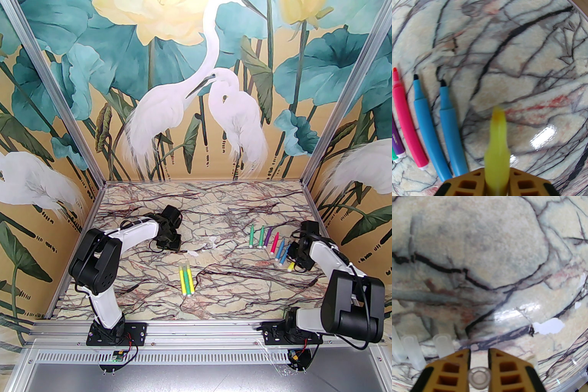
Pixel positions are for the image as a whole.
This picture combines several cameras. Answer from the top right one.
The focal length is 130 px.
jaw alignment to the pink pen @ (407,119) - Left: 99 millimeters, up: 16 millimeters
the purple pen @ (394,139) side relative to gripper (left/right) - Left
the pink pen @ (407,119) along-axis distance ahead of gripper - 30 millimeters
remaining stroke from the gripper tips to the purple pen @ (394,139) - 19 millimeters
